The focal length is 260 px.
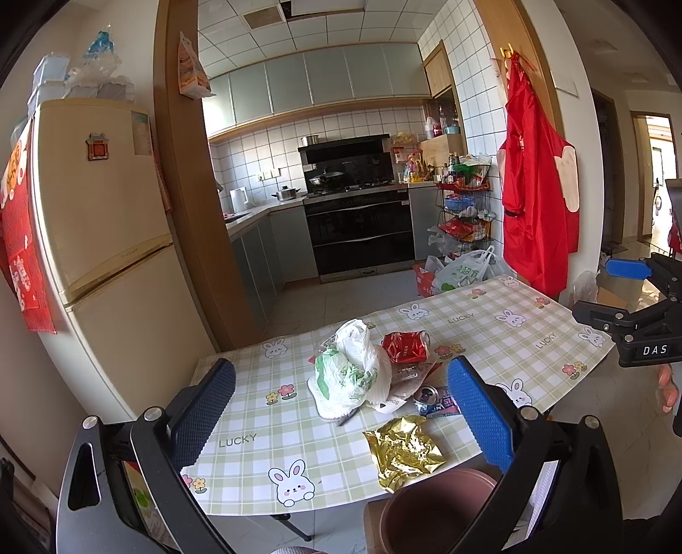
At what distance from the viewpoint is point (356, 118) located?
2325mm

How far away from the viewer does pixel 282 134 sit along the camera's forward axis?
237.3 cm

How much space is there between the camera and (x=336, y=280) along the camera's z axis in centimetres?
242.4

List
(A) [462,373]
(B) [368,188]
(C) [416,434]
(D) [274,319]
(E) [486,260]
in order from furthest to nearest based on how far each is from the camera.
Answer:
(B) [368,188] > (D) [274,319] > (E) [486,260] > (C) [416,434] > (A) [462,373]

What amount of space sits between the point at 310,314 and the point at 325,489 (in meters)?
1.60

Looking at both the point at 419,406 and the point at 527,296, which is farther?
the point at 527,296

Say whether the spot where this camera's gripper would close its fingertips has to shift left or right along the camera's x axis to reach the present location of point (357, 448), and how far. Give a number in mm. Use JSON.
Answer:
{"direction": "right", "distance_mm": 34}

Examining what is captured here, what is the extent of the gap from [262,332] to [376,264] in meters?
1.24

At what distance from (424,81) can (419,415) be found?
2698 millimetres

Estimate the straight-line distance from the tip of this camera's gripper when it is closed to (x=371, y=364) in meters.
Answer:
0.31

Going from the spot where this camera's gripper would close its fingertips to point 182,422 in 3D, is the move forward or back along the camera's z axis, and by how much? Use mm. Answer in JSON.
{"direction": "back", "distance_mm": 63}

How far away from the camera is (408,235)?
2.27 m

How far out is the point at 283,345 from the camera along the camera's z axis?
781 millimetres

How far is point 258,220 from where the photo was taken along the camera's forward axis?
1856 millimetres

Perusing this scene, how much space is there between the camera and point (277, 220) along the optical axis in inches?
85.51

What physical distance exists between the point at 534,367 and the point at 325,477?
20.42 inches

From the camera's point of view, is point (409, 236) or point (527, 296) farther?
point (409, 236)

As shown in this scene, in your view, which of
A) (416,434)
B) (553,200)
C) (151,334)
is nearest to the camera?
(416,434)

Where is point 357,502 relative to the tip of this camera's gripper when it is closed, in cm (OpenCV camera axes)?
(3.0, 32.2, 18.5)

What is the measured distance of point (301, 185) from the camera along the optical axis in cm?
259.0

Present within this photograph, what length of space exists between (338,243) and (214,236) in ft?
4.67

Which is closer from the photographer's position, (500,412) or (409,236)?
(500,412)

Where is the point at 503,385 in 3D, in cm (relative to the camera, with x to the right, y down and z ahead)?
(36.1, 22.5, 46.2)

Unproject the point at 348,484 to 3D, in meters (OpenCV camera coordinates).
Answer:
(0.015, 0.340, 0.347)

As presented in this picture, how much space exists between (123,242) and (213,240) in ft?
1.49

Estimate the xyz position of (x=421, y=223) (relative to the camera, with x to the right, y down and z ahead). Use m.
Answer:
(0.717, -0.515, 2.161)

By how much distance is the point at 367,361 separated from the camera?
0.42 m
